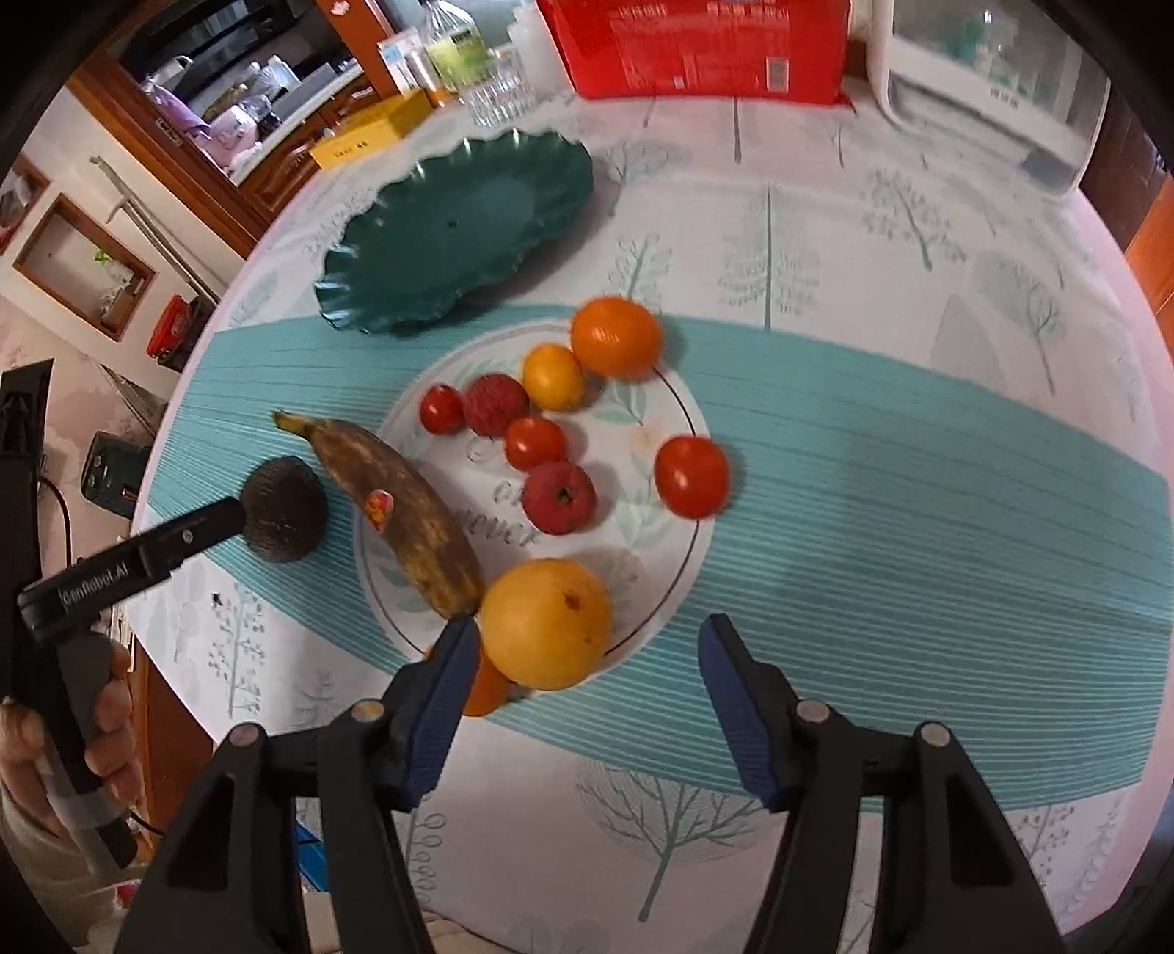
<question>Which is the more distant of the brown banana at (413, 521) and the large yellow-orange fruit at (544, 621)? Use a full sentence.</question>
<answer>Out of the brown banana at (413, 521) and the large yellow-orange fruit at (544, 621), the one further from the camera is the brown banana.</answer>
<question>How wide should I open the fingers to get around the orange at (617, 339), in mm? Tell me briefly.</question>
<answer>The breadth of the orange at (617, 339) is about 43 mm.</answer>
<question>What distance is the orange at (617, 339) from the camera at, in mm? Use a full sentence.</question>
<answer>The distance between the lens and the orange at (617, 339) is 194 mm.</answer>
